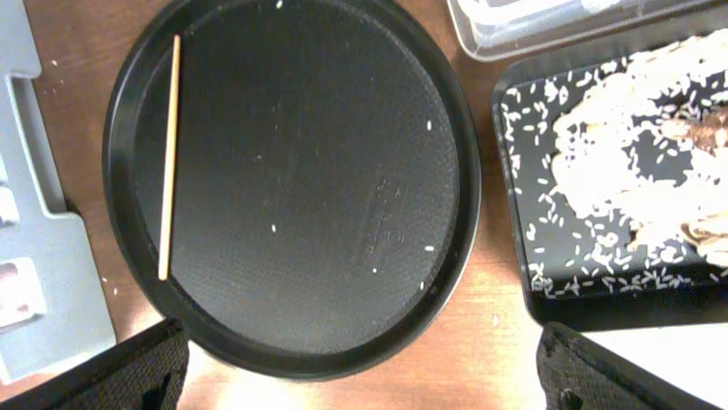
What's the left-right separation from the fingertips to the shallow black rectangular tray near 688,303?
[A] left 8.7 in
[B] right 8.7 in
[B]
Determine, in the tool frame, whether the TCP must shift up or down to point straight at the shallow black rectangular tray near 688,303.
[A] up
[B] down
[B]
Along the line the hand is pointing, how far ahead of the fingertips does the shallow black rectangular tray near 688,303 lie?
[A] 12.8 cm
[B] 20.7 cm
[A]
